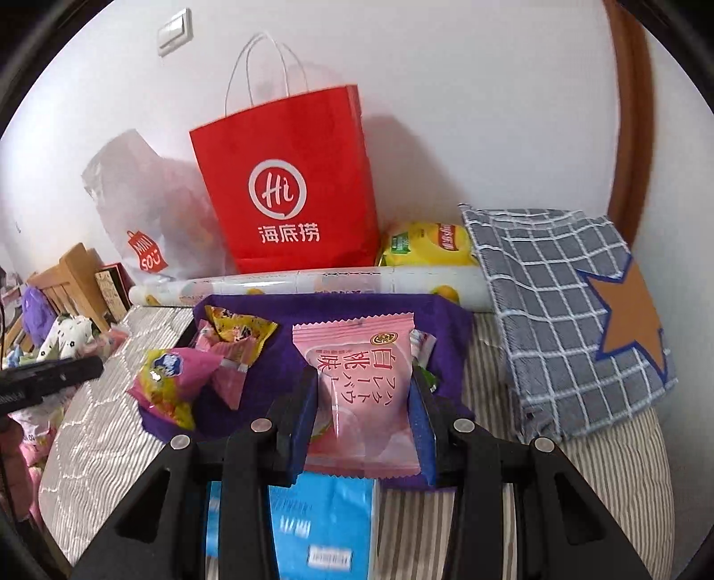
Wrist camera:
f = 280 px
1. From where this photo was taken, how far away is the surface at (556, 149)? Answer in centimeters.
Looking through the camera, the surface at (556, 149) is about 31.6 centimeters away.
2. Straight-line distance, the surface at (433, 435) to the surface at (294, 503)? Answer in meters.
Between the surface at (433, 435) and the surface at (294, 503), the distance is 0.130 meters.
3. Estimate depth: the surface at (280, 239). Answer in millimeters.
From the lens, the surface at (280, 239) is about 373 millimeters away.
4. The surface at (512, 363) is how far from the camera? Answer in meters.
From where the picture was taken, the surface at (512, 363) is about 0.216 meters away.
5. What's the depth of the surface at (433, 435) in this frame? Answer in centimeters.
The camera sees the surface at (433, 435) at a depth of 7.4 centimeters.
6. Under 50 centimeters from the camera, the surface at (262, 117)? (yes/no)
yes
